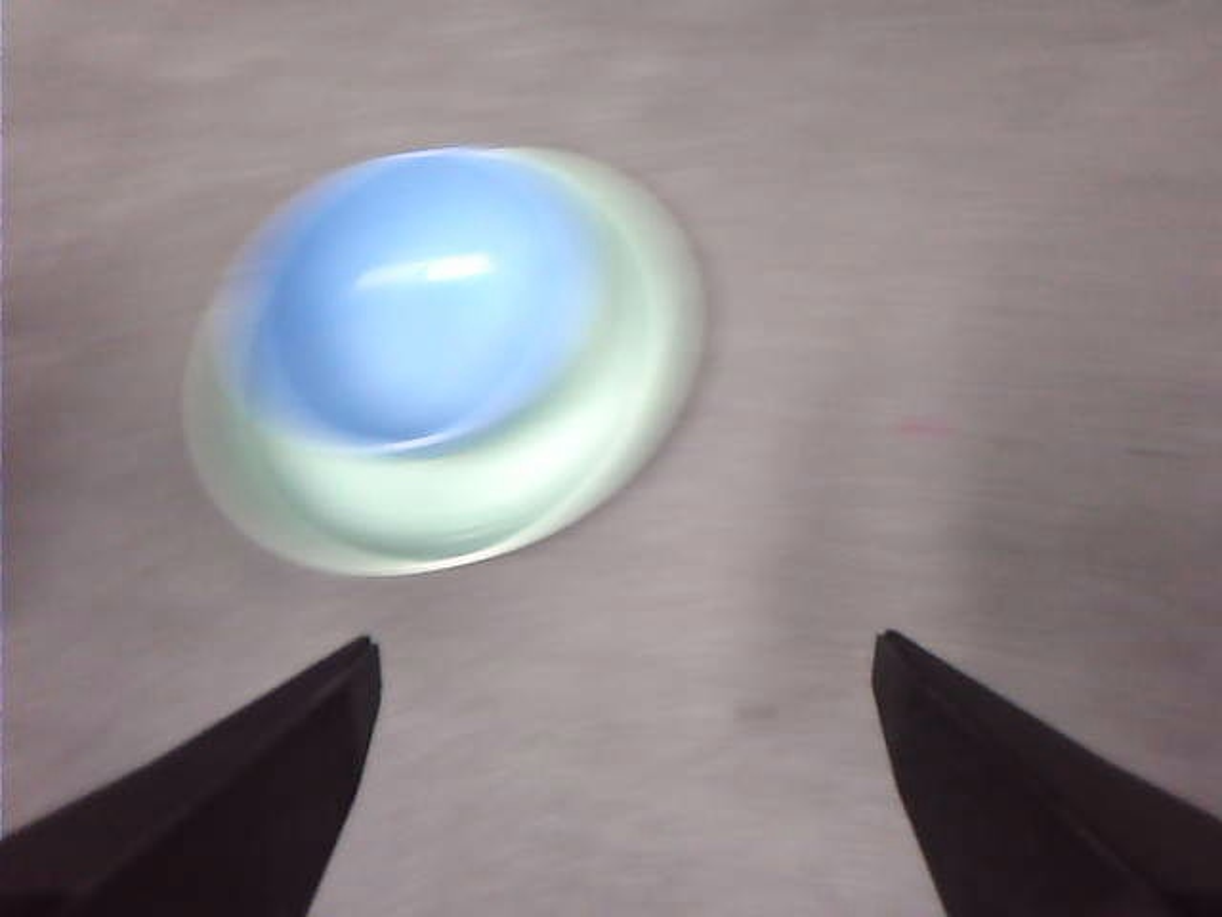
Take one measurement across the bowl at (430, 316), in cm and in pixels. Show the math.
Real size ≈ 12.5 cm
Edge pixels: (413, 153), (413, 447)
Size in pixels = 447 - 153 = 294 px
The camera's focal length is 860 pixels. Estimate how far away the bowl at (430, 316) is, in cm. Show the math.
Distance from the camera = focal length × real size / size in pixels = 860 × 12.5 / 294 = 36.6 cm
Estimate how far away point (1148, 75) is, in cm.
41.4
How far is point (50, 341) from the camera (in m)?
0.415
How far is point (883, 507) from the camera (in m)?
0.345
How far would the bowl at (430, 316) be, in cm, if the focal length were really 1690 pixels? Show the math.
Distance from the camera = focal length × real size / size in pixels = 1690 × 12.5 / 294 = 71.9 cm
